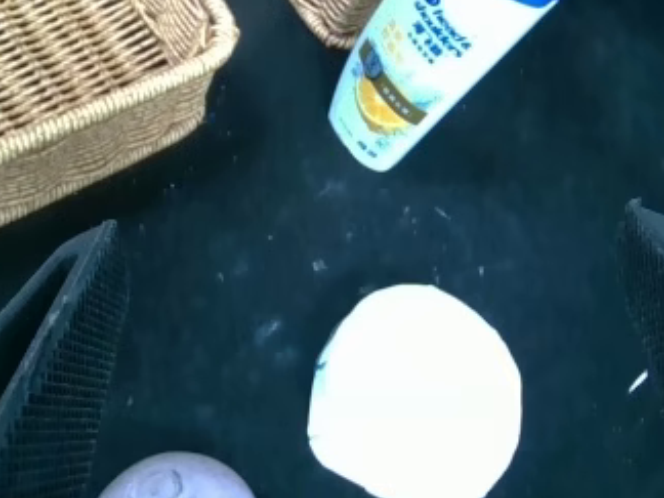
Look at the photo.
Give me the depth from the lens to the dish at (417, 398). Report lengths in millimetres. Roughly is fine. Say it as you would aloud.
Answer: three hundred six millimetres
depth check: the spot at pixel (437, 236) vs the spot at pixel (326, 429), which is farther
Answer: the spot at pixel (437, 236)
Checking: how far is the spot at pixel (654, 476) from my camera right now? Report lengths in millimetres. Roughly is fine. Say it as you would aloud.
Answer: three hundred eighty-five millimetres
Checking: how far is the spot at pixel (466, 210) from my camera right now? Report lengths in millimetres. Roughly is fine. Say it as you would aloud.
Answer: four hundred three millimetres
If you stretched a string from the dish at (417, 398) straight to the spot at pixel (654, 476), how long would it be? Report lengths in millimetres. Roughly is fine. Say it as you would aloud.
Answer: one hundred seventy-nine millimetres
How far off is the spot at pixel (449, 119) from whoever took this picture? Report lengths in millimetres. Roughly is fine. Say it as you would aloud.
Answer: four hundred twenty-three millimetres
